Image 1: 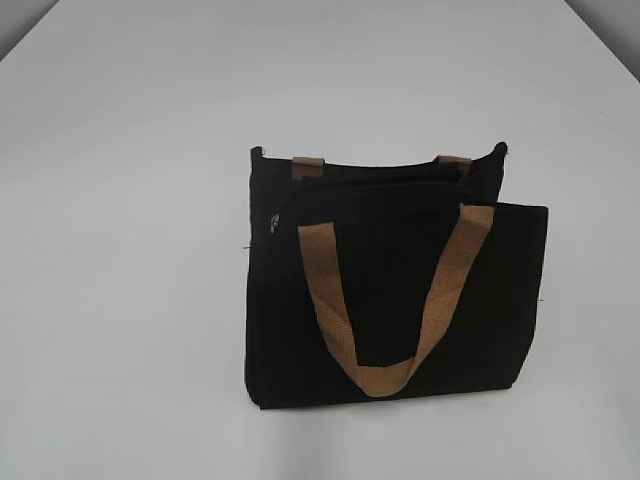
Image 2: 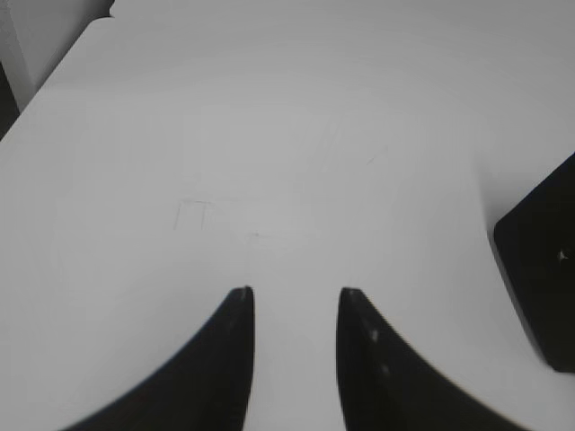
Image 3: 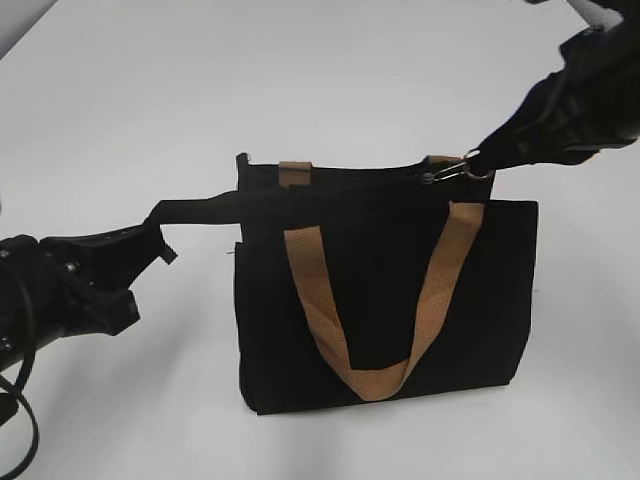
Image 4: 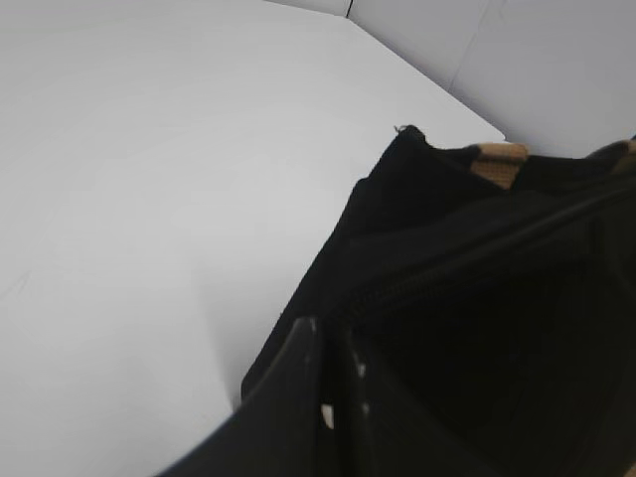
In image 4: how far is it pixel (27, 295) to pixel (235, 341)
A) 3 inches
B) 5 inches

B

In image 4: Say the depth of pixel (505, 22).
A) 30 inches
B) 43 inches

A

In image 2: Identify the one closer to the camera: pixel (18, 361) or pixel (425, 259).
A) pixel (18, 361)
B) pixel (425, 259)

A

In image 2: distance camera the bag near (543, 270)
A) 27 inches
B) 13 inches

B

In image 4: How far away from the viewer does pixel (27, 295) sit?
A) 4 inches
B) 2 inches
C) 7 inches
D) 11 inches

D

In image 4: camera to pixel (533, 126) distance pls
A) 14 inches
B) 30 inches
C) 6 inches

B

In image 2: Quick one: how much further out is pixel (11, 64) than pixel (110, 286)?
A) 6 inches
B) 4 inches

B

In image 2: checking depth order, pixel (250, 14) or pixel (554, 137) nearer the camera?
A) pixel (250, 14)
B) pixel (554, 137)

B

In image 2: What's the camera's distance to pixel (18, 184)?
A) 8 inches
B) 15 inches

B

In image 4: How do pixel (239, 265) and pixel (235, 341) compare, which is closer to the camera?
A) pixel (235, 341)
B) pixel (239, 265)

A

